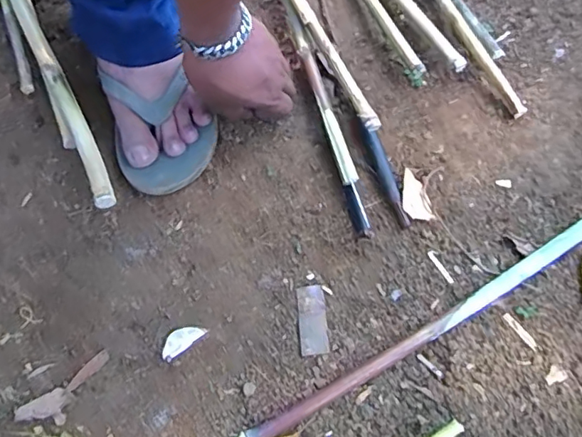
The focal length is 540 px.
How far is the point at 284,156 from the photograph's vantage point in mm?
563

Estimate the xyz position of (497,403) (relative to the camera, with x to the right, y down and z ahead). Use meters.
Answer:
(0.190, 0.170, 0.492)

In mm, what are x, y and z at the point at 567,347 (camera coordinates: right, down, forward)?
(265, 124, 513)

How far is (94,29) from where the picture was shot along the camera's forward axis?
51.5 centimetres

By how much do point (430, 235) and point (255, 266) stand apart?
0.592ft

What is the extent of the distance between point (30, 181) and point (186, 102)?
0.18 metres

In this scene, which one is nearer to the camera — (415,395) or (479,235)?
(415,395)

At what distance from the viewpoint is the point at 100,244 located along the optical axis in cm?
53.6

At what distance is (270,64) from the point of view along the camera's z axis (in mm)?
488

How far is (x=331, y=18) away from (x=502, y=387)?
43.3cm

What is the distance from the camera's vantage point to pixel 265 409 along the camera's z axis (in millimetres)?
492

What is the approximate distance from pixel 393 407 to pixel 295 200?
220 mm

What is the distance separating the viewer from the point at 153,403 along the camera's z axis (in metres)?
0.50

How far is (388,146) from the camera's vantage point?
1.895 ft

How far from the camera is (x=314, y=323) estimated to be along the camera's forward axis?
515 millimetres

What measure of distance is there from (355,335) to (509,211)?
0.674 feet

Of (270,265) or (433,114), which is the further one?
(433,114)

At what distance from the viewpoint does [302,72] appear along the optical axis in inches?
23.44

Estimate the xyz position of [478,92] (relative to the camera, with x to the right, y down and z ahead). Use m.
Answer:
(0.209, -0.141, 0.598)

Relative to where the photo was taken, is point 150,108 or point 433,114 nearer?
point 150,108

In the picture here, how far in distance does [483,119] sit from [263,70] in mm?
253
